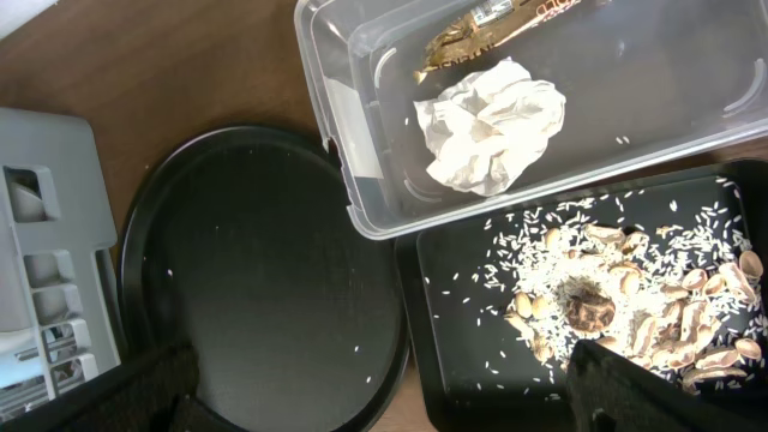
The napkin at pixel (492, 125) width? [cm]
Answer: 10.9 cm.
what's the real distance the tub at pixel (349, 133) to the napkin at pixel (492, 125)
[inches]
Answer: 4.3 in.
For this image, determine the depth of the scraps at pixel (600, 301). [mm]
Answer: 308 mm.
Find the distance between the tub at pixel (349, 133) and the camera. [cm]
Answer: 29.7 cm.
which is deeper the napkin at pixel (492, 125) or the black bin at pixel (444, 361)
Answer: The black bin.
